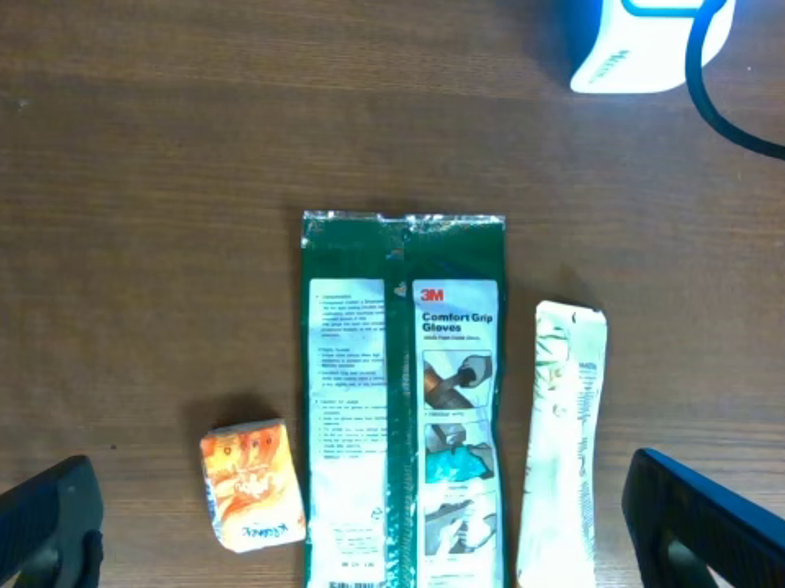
After turning the image 90 degrees clockwise, is the dark green packet at (x=403, y=275) above or below the small orange packet at (x=254, y=495)?
Answer: below
A vertical line sweeps across the photo from left to right. Which does it reach last, the small orange packet at (x=254, y=495) or the dark green packet at (x=403, y=275)?
Answer: the dark green packet
